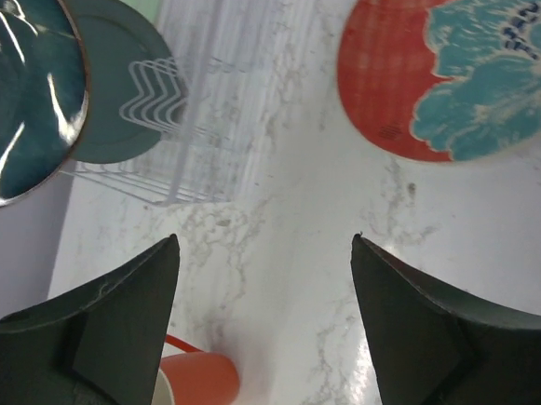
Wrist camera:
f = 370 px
Please tell me the depth of the point at (410, 10) as seen from the camera.
=> Close to 33.6 centimeters.
How far does the camera sit from the point at (244, 242)?
=> Roughly 44.7 centimeters from the viewpoint.
Could you tell me how far apart the point at (410, 10) and the point at (211, 162) really are?
=> That's roughly 29.7 centimeters.
Tell me the distance from the camera to the point at (211, 162).
=> It's roughly 50.3 centimeters from the lens.
